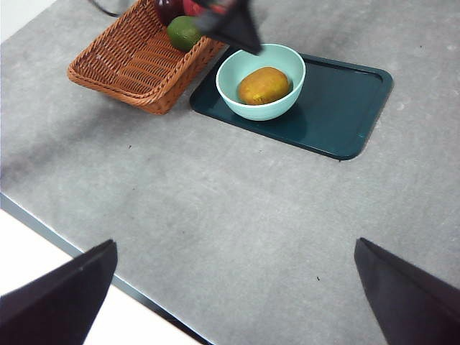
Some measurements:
Need the vertical delta between the gripper's pointing axis and the brown-orange fruit in tool coordinates. (in inches)
Answer:
0.8 in up
How far should I advance the hand so its fingertips are level with the dark rectangular plate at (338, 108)? (in inches)
Answer:
13.7 in
How far do the fingertips need to slide left or right to match up with the mint-green bowl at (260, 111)? (in inches)
Answer:
1.3 in to the right
